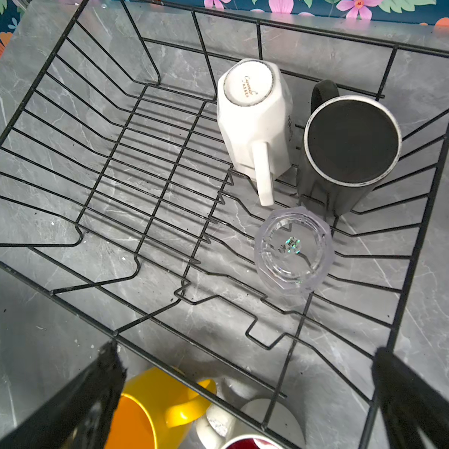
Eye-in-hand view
Someone who gets it right says the black mug at x=351, y=136 is on which side of the gripper in the camera view, left or right?
Answer: Right.
Suppose the picture is reflected across a vertical line. Would the white mug at x=254, y=94 then sit to the right or left of the black mug at x=351, y=136?
Answer: Right.
